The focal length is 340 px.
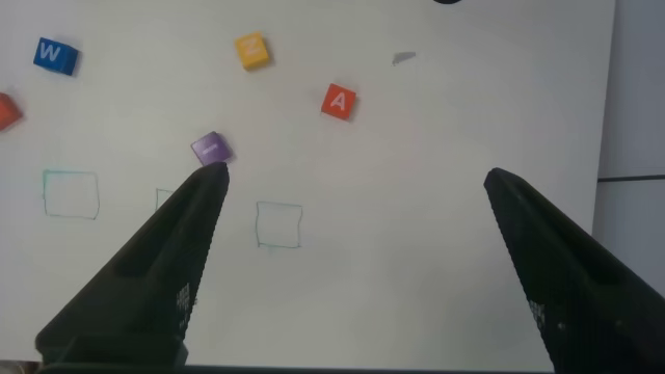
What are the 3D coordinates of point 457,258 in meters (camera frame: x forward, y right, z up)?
(0.385, 0.146, -0.077)

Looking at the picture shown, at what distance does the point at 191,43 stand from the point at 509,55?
1.180 ft

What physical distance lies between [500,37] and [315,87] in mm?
221

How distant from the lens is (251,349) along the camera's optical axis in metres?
0.376

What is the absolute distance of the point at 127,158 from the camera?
368 millimetres

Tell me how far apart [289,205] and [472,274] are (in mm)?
224

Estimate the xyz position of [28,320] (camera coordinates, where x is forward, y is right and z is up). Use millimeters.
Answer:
(365, -329, -142)

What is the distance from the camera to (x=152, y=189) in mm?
370

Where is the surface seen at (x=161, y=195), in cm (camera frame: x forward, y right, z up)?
(37.0, -18.6, -0.6)

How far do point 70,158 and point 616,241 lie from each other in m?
0.623

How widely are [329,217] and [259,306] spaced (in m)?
0.127

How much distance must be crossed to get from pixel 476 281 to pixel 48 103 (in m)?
0.516

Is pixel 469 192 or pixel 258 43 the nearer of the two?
pixel 258 43

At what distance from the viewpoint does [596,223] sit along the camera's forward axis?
0.412m

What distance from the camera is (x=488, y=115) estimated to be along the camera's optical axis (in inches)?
15.14

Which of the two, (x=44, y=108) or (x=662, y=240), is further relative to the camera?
(x=44, y=108)

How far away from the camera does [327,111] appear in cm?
36.6

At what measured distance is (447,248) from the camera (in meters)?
0.384

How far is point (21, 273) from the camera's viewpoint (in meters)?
0.364

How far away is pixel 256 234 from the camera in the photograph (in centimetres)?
37.5
